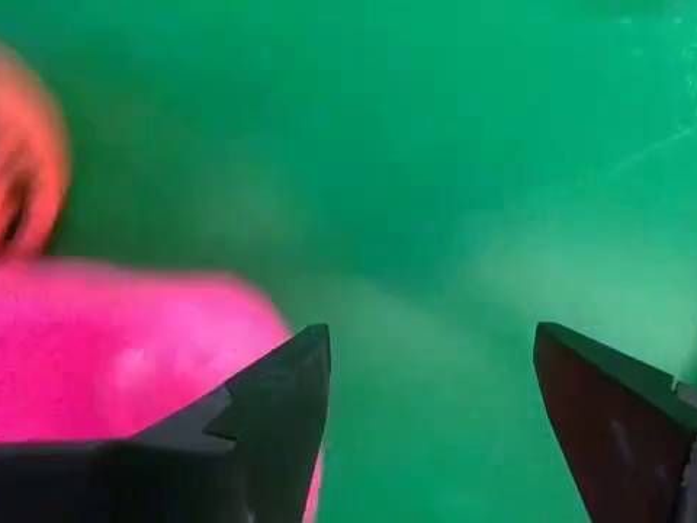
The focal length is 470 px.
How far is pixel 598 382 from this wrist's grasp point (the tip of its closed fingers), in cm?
3.8

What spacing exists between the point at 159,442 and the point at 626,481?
0.068 metres

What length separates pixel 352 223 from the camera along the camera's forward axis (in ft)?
0.853

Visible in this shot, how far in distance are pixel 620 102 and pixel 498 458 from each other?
213mm

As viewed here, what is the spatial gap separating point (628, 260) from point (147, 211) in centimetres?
26.7

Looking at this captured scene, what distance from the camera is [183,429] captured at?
0.063 metres

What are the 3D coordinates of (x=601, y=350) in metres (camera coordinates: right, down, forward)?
(0.048, 0.017, 0.085)

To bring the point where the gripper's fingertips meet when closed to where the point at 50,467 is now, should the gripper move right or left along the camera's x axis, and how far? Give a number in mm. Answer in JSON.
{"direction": "left", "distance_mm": 44}

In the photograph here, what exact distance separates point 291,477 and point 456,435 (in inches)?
8.34

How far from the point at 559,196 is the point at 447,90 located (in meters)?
0.084

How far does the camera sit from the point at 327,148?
256 mm

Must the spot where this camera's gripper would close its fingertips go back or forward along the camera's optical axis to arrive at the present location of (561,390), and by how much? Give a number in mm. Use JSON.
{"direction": "back", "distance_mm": 18}

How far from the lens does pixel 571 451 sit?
0.281 feet

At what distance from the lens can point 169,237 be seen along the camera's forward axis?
0.266 m

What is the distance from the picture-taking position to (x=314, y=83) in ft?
0.830

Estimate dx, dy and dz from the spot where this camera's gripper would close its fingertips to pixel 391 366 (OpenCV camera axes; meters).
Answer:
(0.003, 0.041, 0.160)

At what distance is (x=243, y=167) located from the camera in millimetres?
260

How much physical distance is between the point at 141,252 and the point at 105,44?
0.109m

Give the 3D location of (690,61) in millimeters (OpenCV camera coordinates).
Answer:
(186, -109, 238)

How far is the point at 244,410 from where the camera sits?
68 mm

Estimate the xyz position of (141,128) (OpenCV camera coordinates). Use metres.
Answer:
(-0.109, -0.070, 0.261)

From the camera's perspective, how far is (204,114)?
25.8 centimetres
